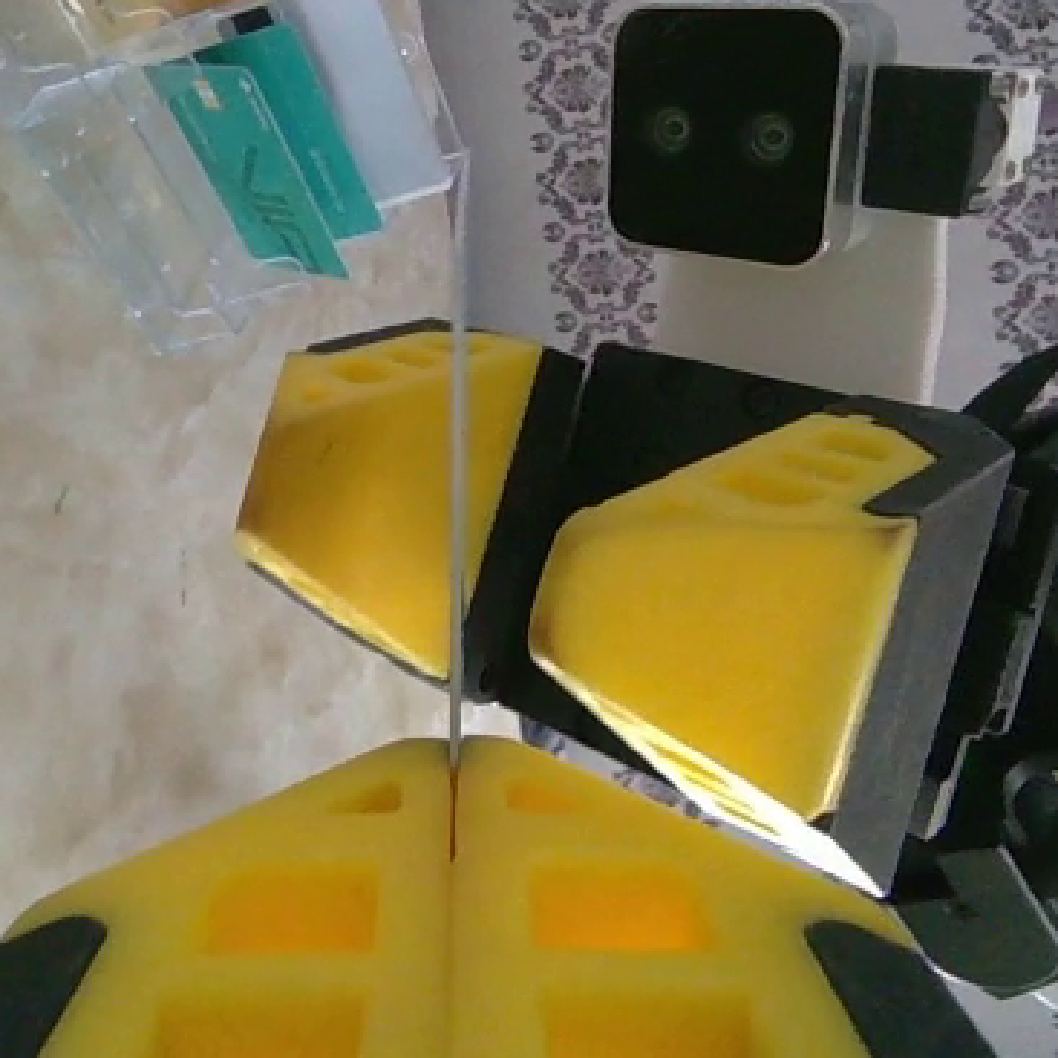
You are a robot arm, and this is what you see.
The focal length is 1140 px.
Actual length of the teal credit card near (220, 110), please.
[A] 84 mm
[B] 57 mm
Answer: A
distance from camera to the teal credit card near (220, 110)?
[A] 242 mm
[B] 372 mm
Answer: B
